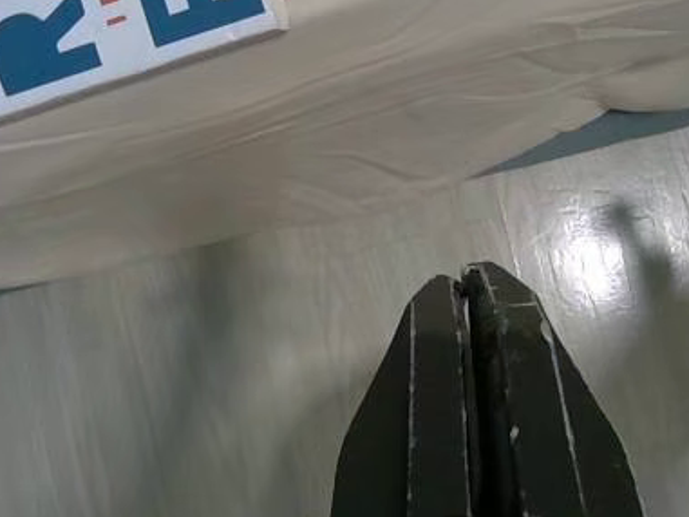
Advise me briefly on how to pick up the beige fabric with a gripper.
Pinch a loose fold and lift gently.
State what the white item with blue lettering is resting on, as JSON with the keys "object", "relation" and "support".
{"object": "white item with blue lettering", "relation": "on", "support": "beige cloth"}
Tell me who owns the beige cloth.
The photo can't show who owns the beige cloth.
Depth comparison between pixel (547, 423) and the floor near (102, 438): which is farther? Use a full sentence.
In this photo, of pixel (547, 423) and the floor near (102, 438), the more distant one is the floor near (102, 438).
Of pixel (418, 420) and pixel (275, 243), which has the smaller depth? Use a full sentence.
Of pixel (418, 420) and pixel (275, 243), the shallower in depth is pixel (418, 420).
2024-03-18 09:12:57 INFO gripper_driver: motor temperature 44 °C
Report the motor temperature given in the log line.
44 °C
